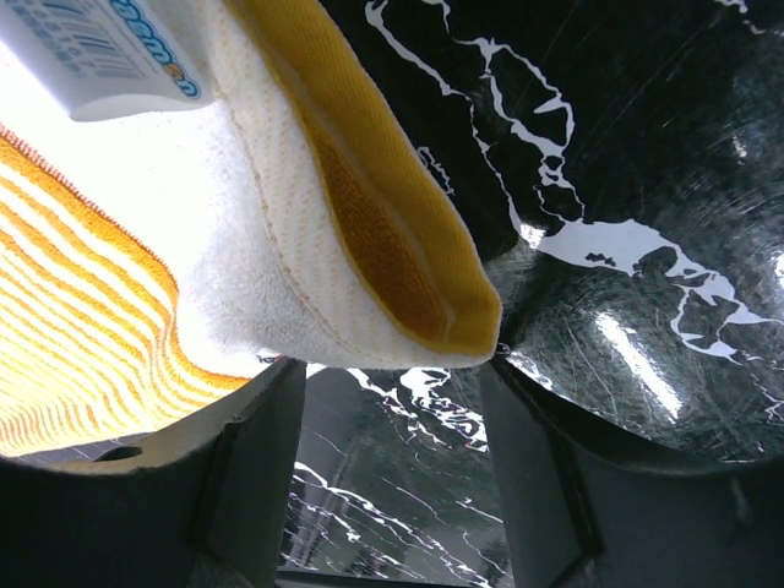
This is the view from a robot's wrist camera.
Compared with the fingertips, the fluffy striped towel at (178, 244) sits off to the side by 0.06 m left.
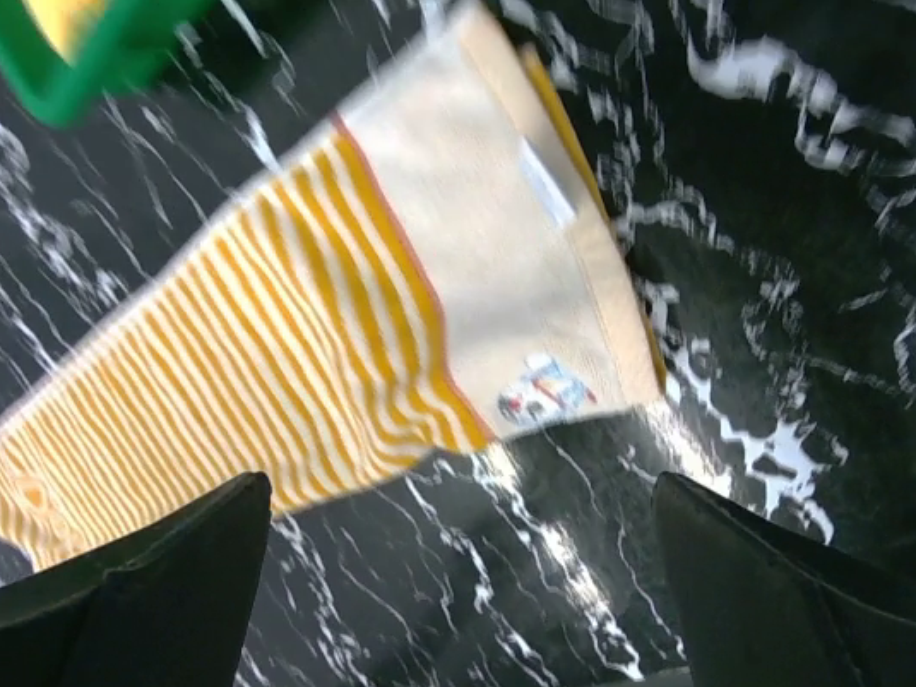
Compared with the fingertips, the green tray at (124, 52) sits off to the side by 0.16 m left.
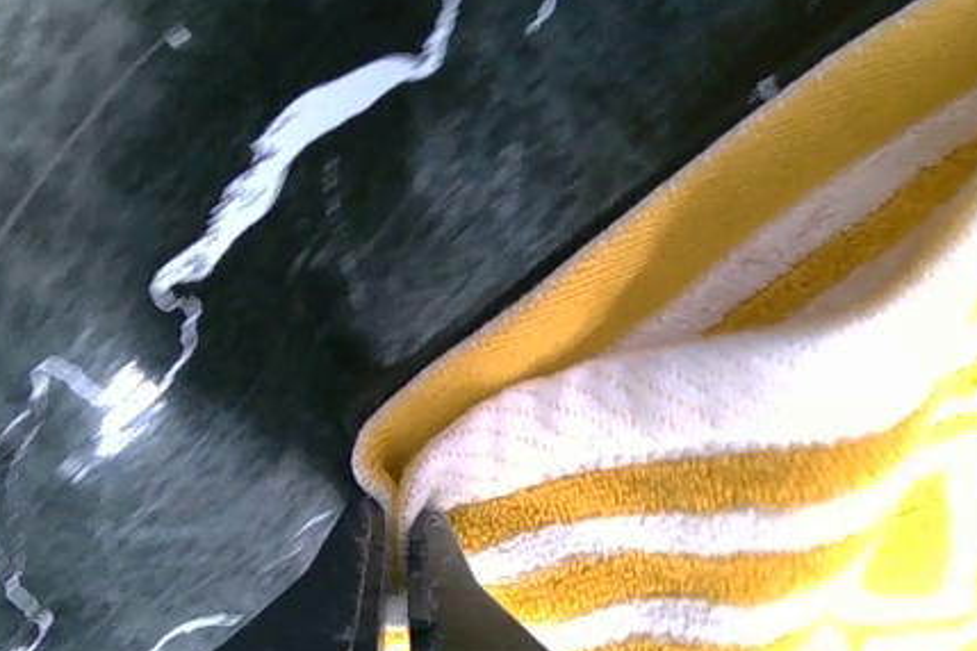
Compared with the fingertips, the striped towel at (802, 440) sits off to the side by 0.06 m right.
